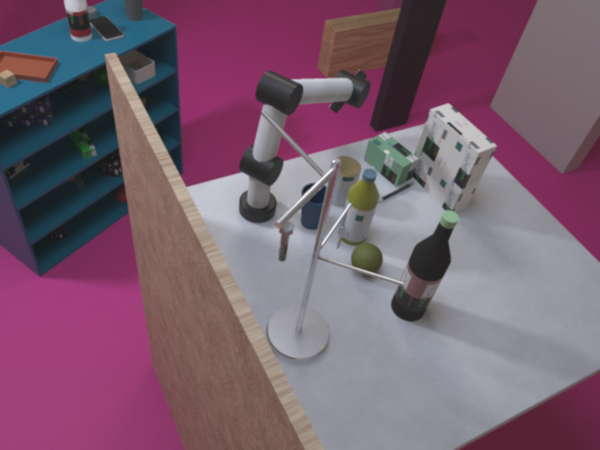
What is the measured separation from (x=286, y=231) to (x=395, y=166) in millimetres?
786

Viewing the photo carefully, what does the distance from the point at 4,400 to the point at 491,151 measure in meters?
1.672

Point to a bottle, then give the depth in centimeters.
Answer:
(424, 271), 111.6 centimeters

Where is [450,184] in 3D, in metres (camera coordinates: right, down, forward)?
(0.374, -0.102, 1.433)

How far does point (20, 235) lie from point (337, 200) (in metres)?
1.238

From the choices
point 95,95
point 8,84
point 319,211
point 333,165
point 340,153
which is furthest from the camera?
point 95,95

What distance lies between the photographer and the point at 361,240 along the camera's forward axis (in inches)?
53.61

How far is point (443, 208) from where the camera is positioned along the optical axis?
1486mm

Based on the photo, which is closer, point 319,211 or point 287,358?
point 287,358

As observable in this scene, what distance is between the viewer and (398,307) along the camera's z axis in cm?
123.3

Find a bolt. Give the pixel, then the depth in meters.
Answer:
[284,240], 0.781 meters

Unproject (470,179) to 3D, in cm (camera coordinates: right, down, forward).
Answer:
(41.2, -11.0, 139.1)

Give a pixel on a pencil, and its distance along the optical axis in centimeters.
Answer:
(395, 192), 149.2 centimeters

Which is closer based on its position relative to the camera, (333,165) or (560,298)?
(333,165)

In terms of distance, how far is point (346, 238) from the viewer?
1.356m

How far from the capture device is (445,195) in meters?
1.461

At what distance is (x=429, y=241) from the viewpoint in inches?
43.20

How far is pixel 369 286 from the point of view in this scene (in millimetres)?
1296

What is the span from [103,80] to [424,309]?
4.768 ft

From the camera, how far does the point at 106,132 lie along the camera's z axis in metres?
2.204
